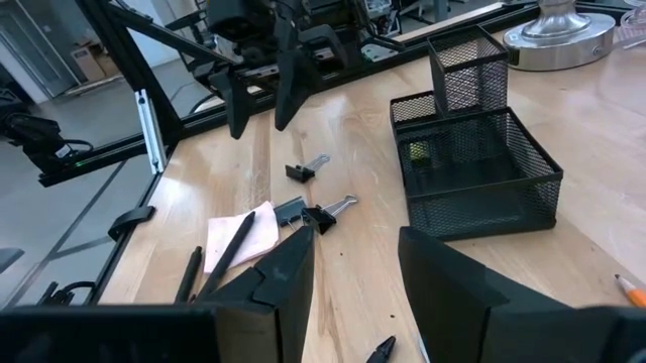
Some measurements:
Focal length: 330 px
1. Which is the more distant of pixel (583, 102) and pixel (137, 66)?
Pixel (137, 66).
2. Tell me how far into the scene pixel (45, 17) sits, measured from the camera. I need it in centimeters.
429.0 centimetres.
3. does pixel (366, 61) sit closer to the lens than pixel (156, 176) does
Nope.
4. From where this photo was taken, how far away is pixel (263, 240)? I need it in centimeters.
32.2 centimetres.
5. Can you tell how far pixel (377, 336) is from the camera? I need it in centimeters.
21.5 centimetres.
6. How far from pixel (156, 176) is pixel (377, 336)? I need it in centimeters.
44.2 centimetres.
